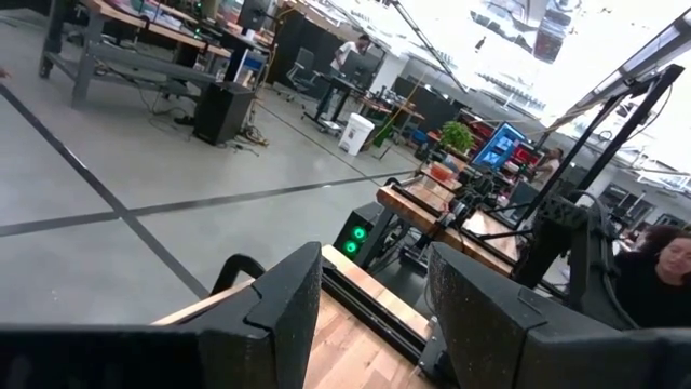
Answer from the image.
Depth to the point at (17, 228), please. about 159.9cm
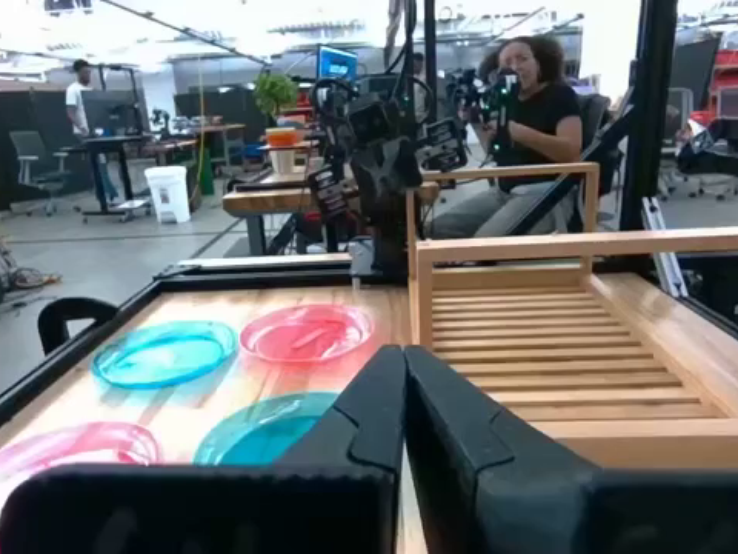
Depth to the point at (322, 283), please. about 77.7cm
